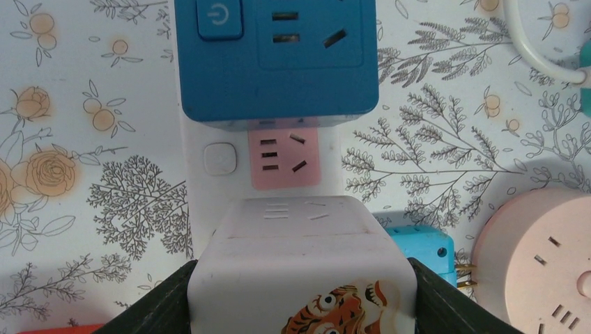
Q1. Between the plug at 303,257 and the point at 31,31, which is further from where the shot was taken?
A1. the point at 31,31

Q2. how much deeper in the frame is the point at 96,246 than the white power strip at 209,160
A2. about 2.9 cm

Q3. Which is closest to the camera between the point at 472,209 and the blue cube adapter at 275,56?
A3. the blue cube adapter at 275,56

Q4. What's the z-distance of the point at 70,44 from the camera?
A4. about 16.7 cm

